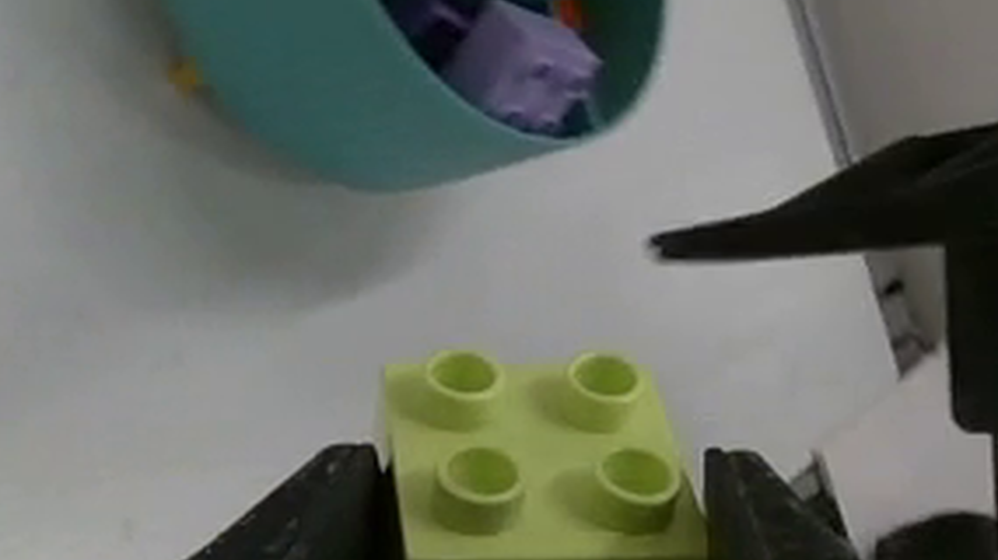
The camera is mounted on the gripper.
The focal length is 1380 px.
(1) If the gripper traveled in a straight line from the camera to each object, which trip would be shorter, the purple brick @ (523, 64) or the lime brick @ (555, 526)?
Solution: The lime brick.
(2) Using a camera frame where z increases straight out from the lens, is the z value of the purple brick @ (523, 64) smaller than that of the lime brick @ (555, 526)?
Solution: No.
